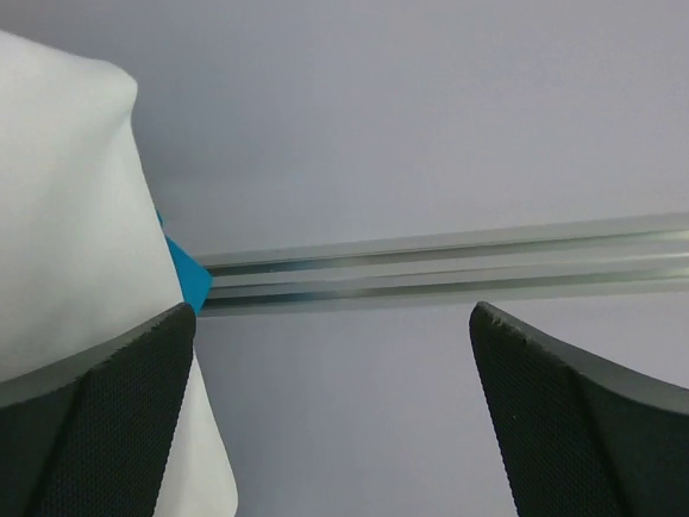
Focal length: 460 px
When pixel 86,479 and pixel 403,219 are compared by distance to the camera, the closer is pixel 86,479.
A straight line from pixel 521,274 to pixel 403,219 would be 75 millimeters long.
In the comparison between pixel 612,103 and pixel 424,419, the closer to the camera is pixel 612,103.
Pixel 499,191 is at a depth of 246 millimeters.
Pixel 521,274 has a depth from the camera of 266 millimeters.
From the lens, pixel 508,423 is about 121 millimeters away.
